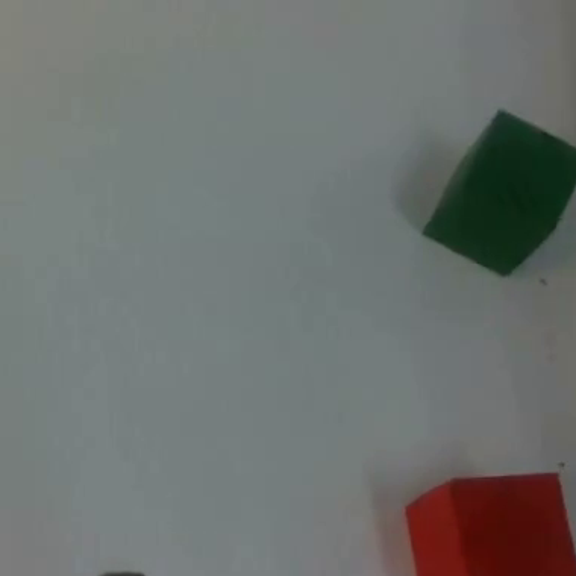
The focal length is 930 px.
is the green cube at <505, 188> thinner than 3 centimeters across no
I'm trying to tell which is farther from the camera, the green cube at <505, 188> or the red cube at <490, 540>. green cube
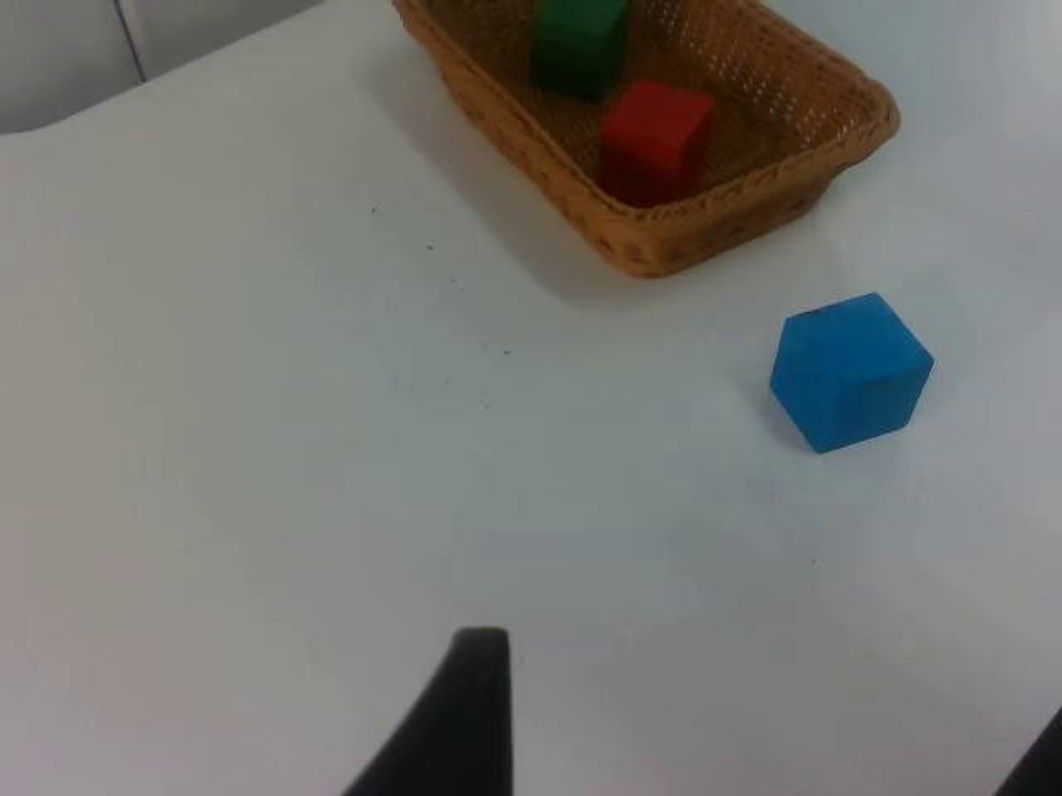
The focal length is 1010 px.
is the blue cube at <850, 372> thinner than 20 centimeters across yes
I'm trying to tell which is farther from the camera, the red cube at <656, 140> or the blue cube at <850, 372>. red cube
